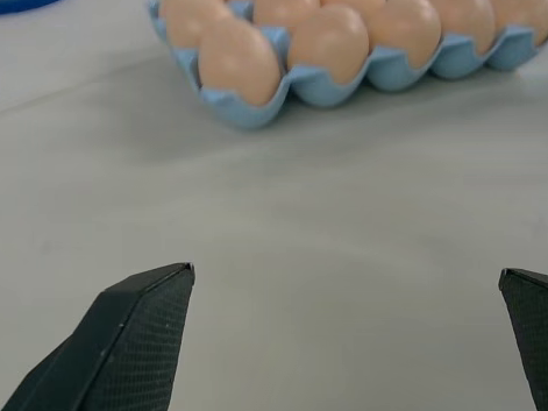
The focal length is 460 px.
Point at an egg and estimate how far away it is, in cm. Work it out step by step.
Location: (239, 63)
Opposite edges: (201, 45), (280, 74)
Size in the image = √((280 - 201)² + (74 - 45)²) = 84 px
Physical size ≈ 4.1 cm
Depth = focal length · physical size / size in the image = 460 · 4.1 / 84 = 22.5 cm
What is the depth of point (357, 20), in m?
0.23
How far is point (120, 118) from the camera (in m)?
0.25
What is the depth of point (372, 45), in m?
0.24
